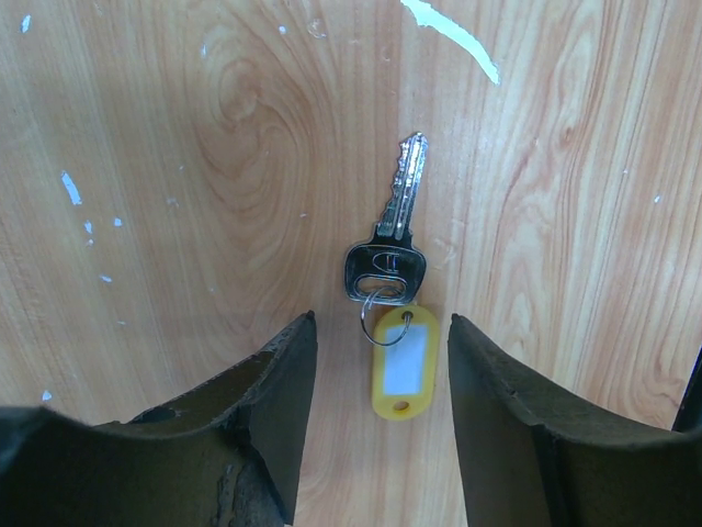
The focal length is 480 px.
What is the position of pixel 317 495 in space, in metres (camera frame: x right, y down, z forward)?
(-0.013, 0.093, 0.189)

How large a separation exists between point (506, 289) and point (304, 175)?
7.6 centimetres

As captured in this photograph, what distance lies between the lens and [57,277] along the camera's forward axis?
139 mm

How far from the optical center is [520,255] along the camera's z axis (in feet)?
0.495

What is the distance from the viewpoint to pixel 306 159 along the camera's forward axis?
131 mm

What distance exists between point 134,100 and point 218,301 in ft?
0.195

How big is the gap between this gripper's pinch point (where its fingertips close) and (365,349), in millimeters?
17

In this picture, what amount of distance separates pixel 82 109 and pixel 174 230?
36 mm

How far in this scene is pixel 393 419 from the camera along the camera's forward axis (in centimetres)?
17.4

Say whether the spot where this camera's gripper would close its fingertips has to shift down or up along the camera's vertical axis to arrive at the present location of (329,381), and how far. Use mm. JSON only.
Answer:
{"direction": "down", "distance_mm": 22}

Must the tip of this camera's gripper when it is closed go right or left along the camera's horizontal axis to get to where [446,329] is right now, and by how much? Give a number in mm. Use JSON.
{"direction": "right", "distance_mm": 23}

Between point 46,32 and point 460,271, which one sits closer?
point 46,32

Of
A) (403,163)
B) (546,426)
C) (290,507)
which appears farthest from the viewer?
(403,163)

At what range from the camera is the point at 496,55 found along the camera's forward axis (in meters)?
0.124

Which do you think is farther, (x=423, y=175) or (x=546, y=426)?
(x=423, y=175)

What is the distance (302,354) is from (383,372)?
0.050 m

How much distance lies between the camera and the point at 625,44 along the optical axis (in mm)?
125

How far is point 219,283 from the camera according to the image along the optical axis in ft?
0.475

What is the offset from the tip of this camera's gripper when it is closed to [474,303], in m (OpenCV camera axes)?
(0.032, -0.005, 0.008)

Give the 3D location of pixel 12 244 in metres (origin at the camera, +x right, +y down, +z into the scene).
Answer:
(-0.090, -0.005, 0.133)

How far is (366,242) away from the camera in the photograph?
14.3cm

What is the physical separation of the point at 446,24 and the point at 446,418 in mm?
135

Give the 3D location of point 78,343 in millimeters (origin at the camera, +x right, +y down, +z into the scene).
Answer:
(-82, 24, 148)

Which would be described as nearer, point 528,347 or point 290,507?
point 290,507

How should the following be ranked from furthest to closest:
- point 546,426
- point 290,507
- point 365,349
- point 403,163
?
point 365,349, point 403,163, point 290,507, point 546,426

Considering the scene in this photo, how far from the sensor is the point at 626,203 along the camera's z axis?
5.78 inches

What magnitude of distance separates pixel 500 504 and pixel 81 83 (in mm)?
130
